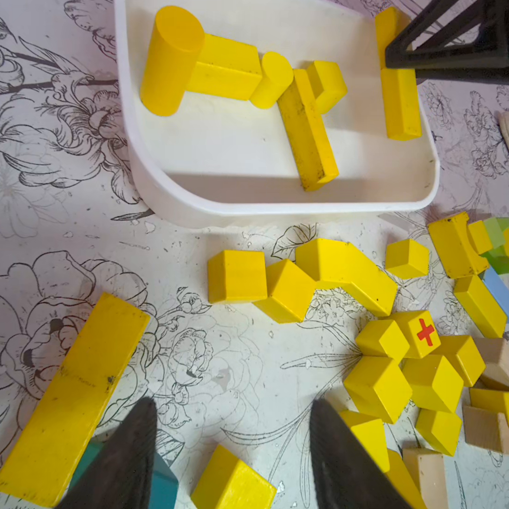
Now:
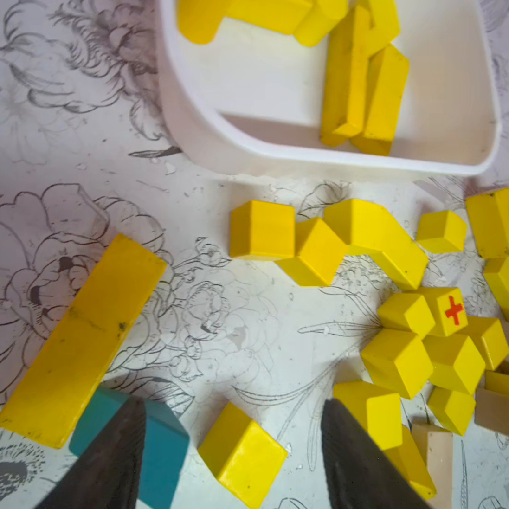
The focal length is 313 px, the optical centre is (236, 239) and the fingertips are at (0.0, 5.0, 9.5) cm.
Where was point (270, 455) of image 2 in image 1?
[260, 493]
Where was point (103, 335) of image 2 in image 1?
[93, 390]
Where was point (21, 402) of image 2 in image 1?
[16, 464]
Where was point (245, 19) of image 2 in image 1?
[204, 91]
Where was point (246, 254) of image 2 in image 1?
[223, 299]
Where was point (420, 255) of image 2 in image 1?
[389, 282]
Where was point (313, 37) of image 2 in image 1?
[268, 101]
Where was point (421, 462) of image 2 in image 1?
[413, 488]
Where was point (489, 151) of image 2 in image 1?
[431, 186]
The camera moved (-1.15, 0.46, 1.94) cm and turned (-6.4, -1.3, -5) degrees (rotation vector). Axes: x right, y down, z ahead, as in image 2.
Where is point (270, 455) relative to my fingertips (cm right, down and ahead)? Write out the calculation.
Match in image 1: (260, 493)
Lens distortion: small
Without the rotation = (260, 493) rotated by (6.4, 1.3, 5) degrees = (246, 441)
Shift in x = 246 - 270 = -24 px
Pixels from centre = 246 - 236 = 10 px
Depth = (focal length · move right - pixels from centre · move ahead) / shift = (313 · (-1.15) - 10 · 1.94) / (-24) = (-359.95 - 19.4) / (-24) = -379.35 / (-24) = 15.8 cm
Right of the camera ≈ 1.8 cm
Down from the camera ≈ 10.2 cm
From the fingertips = (right, down, depth) - fingertips = (1.8, 10.2, 15.8) - (0.0, 5.0, 9.5) = (1.8, 5.2, 6.3) cm
Would the fingertips close on that exact spot? no
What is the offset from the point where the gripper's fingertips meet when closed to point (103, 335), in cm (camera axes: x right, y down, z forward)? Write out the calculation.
Match in image 1: (93, 390)
Lens distortion: small
Without the rotation = (93, 390) rotated by (6.4, 1.3, 5) degrees = (97, 336)
Shift in x = 97 - 103 = -6 px, too small to triangulate
Estimated depth ≈ 14.9 cm
Right of the camera ≈ -6.3 cm
Down from the camera ≈ 4.3 cm
From the fingertips = (right, down, depth) - fingertips = (-6.3, 4.3, 14.9) - (0.0, 5.0, 9.5) = (-6.3, -0.7, 5.4) cm
Would the fingertips close on that exact spot? no
